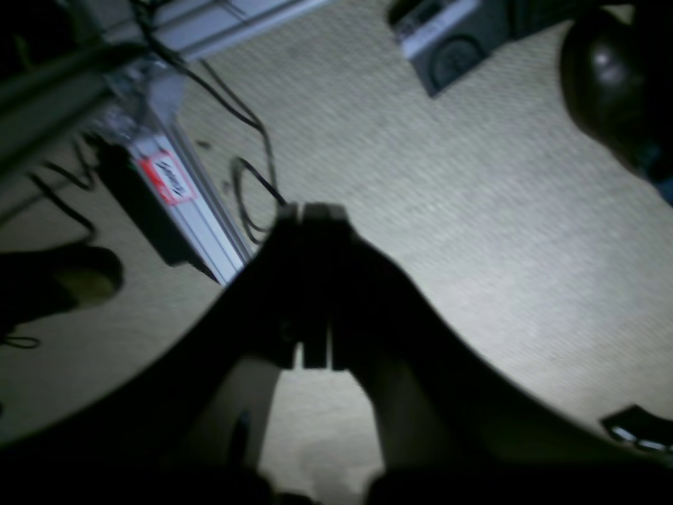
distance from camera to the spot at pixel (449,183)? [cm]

It's 64.8 cm away.

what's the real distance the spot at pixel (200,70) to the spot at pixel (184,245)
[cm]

It's about 28.6 cm.

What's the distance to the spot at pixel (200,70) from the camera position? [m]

About 0.525 m.

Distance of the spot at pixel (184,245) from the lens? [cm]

66.1 cm from the camera.

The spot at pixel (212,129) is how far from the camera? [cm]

The depth is 57.1 cm.

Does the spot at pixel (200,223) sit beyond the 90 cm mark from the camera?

No.

